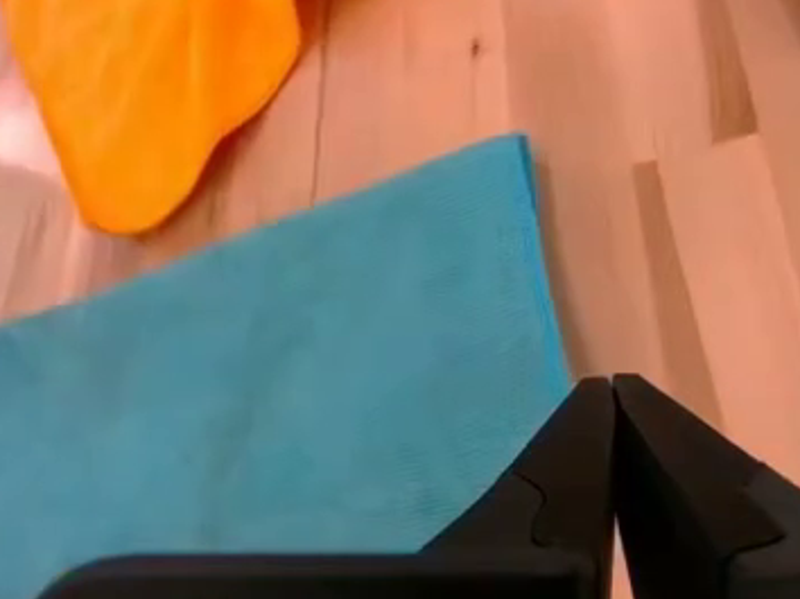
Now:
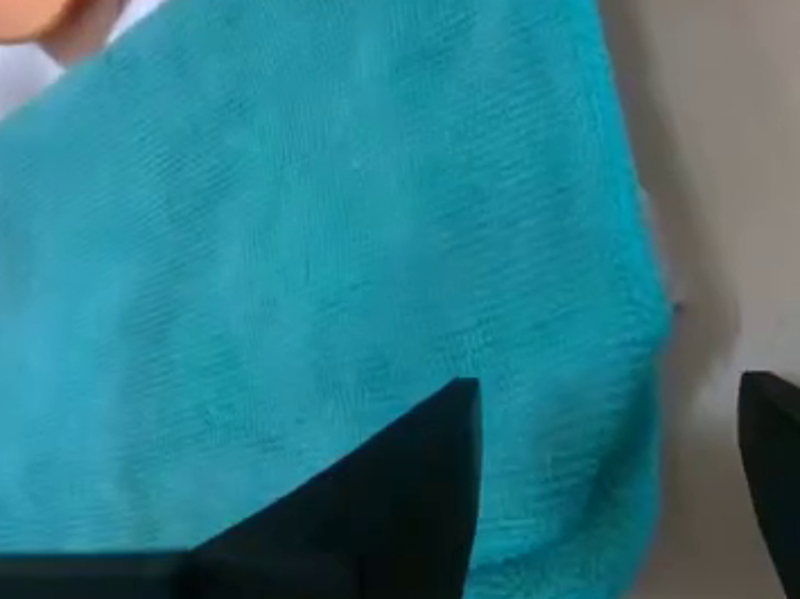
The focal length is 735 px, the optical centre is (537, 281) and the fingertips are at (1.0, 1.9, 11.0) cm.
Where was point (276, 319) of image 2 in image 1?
[334, 424]
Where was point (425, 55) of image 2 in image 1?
[440, 279]
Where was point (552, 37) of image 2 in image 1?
[515, 279]
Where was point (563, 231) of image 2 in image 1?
[523, 373]
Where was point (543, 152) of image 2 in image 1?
[514, 331]
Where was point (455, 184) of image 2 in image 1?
[461, 347]
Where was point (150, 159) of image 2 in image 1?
[240, 321]
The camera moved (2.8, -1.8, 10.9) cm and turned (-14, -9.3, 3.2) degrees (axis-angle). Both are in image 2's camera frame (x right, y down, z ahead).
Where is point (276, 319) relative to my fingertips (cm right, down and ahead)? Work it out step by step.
Same point in image 1: (334, 424)
Lens distortion: small
Without the rotation = (334, 424) rotated by (14, 9.3, -3.2) degrees = (464, 248)
Disparity in x = 464 - 276 = 188 px
Pixels from centre = 464 - 537 = -73 px
Depth = (focal length * move right - pixels from centre * move ahead) / disparity = (735 * 2.8 - (-73) * 10.9) / 188 = (2058 - (-795.7)) / 188 = 2853.7 / 188 = 15.2 cm
Right of the camera = (x - centre x) * depth / focal length = (276 - 537) * 15.2 / 735 = -5.4 cm
Down from the camera = (y - centre y) * depth / focal length = (319 - 281) * 15.2 / 735 = 0.8 cm
From the fingertips = (right, down, depth) - fingertips = (-5.4, 0.8, 15.2) - (1.0, 1.9, 11.0) = (-6.4, -1.1, 4.2) cm
Would closing now pinch that exact spot? no
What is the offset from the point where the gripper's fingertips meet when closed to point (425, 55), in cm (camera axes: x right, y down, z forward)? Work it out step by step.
Same point in image 1: (440, 279)
Lens distortion: small
Without the rotation = (440, 279) rotated by (14, 9.3, -3.2) degrees = (554, 98)
Disparity in x = 554 - 425 = 129 px
Pixels from centre = 554 - 537 = 17 px
Depth = (focal length * move right - pixels from centre * move ahead) / disparity = (735 * 2.8 - 17 * 10.9) / 129 = (2058 - 185.3) / 129 = 1872.7 / 129 = 14.5 cm
Right of the camera = (x - centre x) * depth / focal length = (425 - 537) * 14.5 / 735 = -2.2 cm
Down from the camera = (y - centre y) * depth / focal length = (55 - 281) * 14.5 / 735 = -4.5 cm
From the fingertips = (right, down, depth) - fingertips = (-2.2, -4.5, 14.5) - (1.0, 1.9, 11.0) = (-3.2, -6.4, 3.5) cm
Would closing now pinch that exact spot? no
